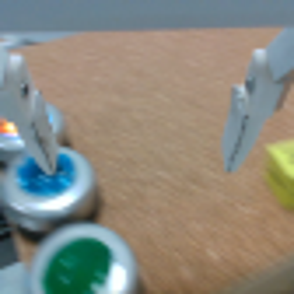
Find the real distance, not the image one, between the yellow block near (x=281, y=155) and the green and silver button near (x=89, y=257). About 0.160 meters.
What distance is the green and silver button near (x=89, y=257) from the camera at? Roughly 0.228 meters from the viewpoint.
